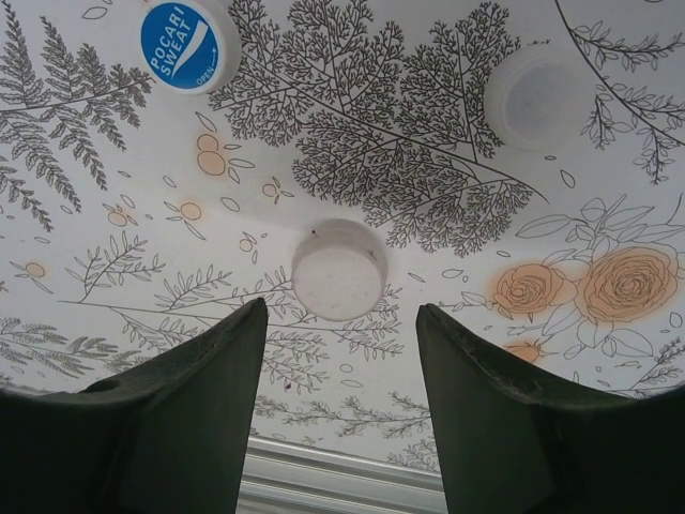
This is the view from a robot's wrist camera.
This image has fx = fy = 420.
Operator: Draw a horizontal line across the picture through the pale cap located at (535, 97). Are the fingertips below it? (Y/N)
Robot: Y
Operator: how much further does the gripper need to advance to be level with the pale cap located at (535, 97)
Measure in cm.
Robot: About 5.1 centimeters
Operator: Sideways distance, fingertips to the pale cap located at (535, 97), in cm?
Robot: Right 6.7 centimeters
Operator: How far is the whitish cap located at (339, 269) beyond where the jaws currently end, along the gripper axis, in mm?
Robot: About 25 millimeters
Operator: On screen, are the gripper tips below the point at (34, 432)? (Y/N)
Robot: N
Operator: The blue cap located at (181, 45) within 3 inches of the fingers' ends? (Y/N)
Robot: N
